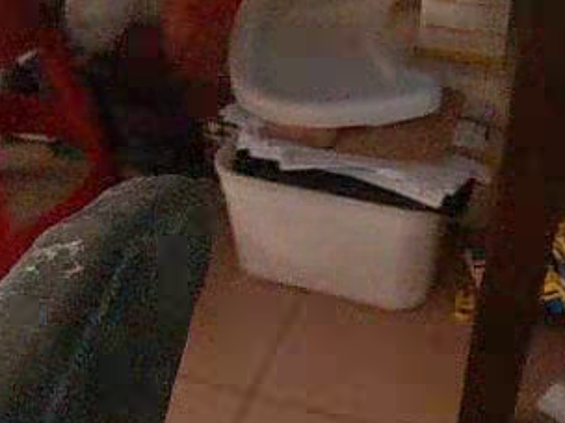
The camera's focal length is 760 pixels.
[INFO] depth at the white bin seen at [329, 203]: 95.8 centimetres
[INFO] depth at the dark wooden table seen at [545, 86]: 54.0 centimetres
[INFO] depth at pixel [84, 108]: 112.7 centimetres
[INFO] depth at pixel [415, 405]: 94.8 centimetres
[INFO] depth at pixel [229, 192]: 103.1 centimetres
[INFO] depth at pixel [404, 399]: 95.4 centimetres
